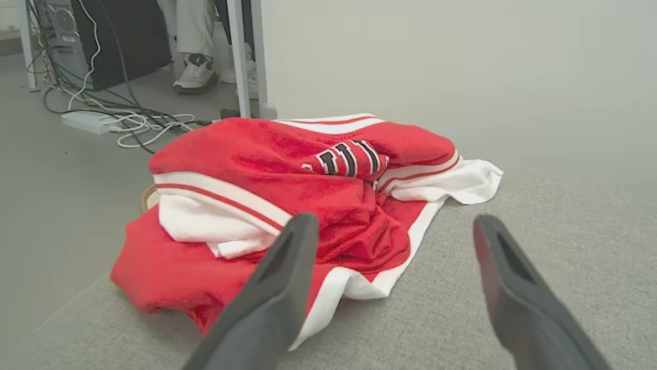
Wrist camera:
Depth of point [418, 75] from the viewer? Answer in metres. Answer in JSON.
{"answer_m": 0.800}

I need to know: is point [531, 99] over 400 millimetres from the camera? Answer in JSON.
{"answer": true}

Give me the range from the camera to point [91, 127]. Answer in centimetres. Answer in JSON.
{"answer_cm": 155.0}

